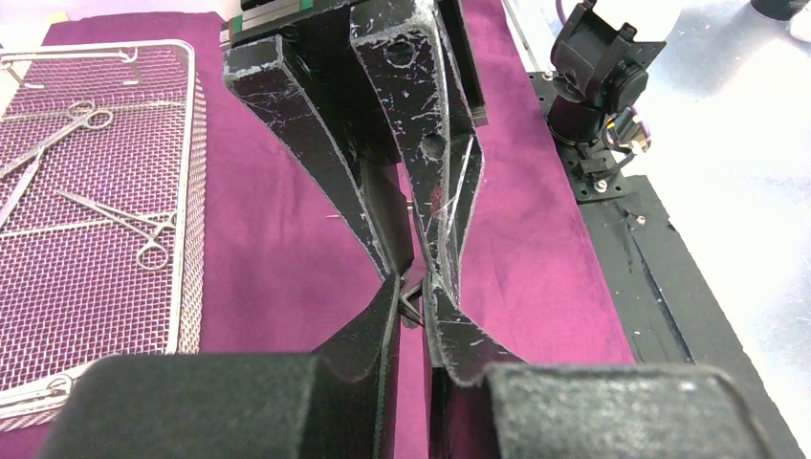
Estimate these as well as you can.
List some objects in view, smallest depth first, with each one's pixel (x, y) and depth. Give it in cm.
- silver surgical scissors: [118, 216]; 38.9 cm
- metal wire mesh basket: [102, 146]; 42.6 cm
- silver surgical scissors: [84, 115]; 44.1 cm

